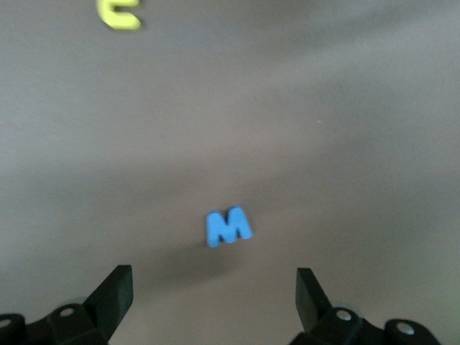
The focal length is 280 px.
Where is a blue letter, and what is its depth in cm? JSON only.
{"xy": [221, 230], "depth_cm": 23.5}
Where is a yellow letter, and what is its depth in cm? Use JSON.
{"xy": [118, 21], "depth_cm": 18.6}
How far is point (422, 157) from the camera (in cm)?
25.5
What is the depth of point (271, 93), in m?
0.221
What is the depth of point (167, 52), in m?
0.202
